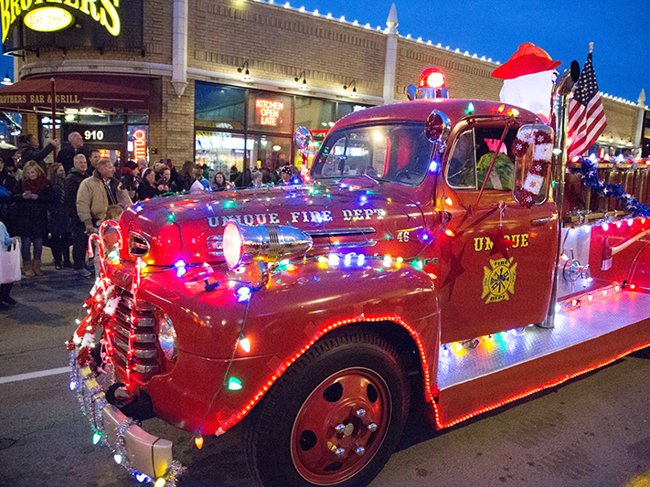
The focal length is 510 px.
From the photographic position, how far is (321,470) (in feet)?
8.75

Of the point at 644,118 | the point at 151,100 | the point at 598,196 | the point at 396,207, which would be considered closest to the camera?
the point at 396,207

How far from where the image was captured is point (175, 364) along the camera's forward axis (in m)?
2.46

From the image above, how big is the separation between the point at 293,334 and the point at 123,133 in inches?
529

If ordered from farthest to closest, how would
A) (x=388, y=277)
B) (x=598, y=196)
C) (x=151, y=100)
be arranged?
1. (x=151, y=100)
2. (x=598, y=196)
3. (x=388, y=277)

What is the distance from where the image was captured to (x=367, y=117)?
4016 mm

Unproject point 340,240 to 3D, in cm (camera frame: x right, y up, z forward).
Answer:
(9, 2, 306)

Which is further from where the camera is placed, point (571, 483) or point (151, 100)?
point (151, 100)

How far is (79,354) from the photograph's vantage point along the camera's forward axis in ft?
9.76

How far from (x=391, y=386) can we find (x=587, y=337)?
1.95 meters

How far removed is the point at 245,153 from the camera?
1530cm

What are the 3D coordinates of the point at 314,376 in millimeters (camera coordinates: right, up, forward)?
(-52, -642, 2473)

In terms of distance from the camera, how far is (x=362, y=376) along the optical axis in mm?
2708

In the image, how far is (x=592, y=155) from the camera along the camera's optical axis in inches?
193

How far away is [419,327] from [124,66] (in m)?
13.0

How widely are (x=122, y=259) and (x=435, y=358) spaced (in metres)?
1.91

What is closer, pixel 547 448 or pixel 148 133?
pixel 547 448

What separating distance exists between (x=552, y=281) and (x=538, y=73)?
4386mm

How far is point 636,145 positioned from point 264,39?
79.1ft

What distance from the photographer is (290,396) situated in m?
2.41

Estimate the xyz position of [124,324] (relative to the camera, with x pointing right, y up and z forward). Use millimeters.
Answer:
(-1073, -437, 2789)

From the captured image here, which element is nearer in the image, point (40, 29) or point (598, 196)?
point (598, 196)

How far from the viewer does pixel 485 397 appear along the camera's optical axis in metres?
3.14
